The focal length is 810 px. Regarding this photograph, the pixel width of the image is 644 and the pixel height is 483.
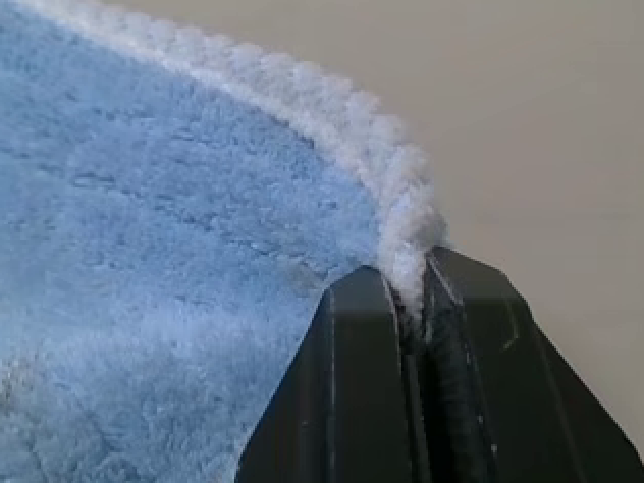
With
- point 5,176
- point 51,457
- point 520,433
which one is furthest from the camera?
point 5,176

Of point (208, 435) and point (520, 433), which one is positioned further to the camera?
point (208, 435)

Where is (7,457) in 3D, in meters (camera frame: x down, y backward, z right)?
(0.023, -0.086, -0.034)

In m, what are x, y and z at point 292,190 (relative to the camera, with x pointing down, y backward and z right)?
(-0.007, -0.104, -0.004)

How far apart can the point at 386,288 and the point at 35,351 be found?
0.05 meters

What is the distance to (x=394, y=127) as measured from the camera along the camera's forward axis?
101 millimetres

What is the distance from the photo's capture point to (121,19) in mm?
130

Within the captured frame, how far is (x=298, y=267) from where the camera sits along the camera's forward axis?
0.10 meters

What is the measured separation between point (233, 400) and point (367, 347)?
2.8 cm

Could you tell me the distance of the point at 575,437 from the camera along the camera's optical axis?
6.4 centimetres

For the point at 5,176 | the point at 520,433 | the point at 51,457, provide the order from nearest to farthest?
the point at 520,433, the point at 51,457, the point at 5,176

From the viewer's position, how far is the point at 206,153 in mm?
112

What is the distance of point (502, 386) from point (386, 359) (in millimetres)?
10

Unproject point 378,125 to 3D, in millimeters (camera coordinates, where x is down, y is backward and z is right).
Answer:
(-15, -101, 7)

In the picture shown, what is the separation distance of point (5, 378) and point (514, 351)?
0.06 metres

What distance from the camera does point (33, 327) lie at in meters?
0.11

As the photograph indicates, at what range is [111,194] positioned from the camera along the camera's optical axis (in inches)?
4.63

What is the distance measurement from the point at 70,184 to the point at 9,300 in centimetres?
2.0

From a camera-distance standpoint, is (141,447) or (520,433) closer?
(520,433)

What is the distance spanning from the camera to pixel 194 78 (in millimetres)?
117

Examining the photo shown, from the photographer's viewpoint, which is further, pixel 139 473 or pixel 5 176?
pixel 5 176

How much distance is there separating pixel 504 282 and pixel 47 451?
52 mm

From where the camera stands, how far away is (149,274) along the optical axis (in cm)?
10.9
